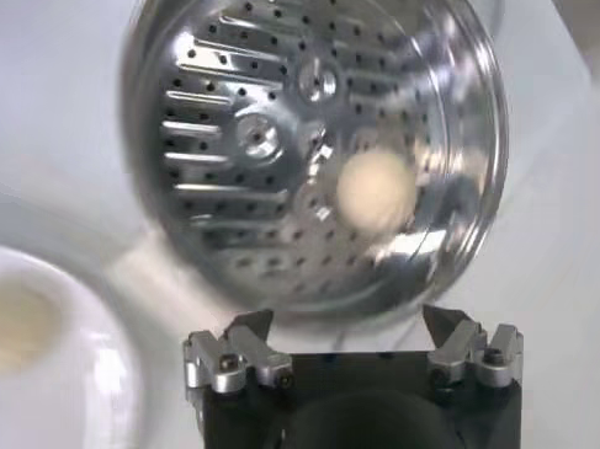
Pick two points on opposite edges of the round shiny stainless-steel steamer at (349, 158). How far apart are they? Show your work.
Actual span ≈ 28.8 cm
Edge pixels: (129, 158), (505, 158)
Span in pixels = 505 - 129 = 376 px
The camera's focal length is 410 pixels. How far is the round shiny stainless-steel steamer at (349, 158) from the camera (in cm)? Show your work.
Distance = focal length · actual span / span in pixels = 410 · 28.8 / 376 = 31.4 cm
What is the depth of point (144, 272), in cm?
25.4
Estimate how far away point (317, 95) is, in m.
0.34
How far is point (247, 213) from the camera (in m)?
0.32
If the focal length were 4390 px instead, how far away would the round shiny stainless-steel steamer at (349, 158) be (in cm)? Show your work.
Distance = focal length · actual span / span in pixels = 4390 · 28.8 / 376 = 336.3 cm
